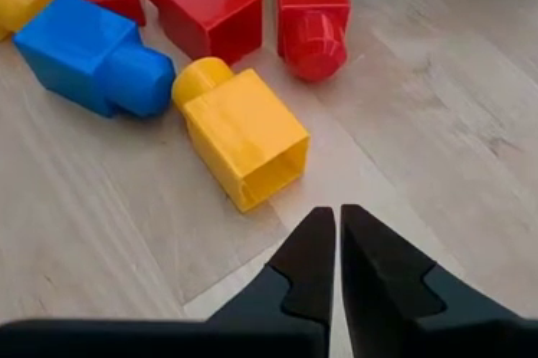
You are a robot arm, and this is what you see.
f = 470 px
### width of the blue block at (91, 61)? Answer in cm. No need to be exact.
The blue block at (91, 61): about 4 centimetres.

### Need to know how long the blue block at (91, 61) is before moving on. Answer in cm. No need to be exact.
Best guess, 6 centimetres.

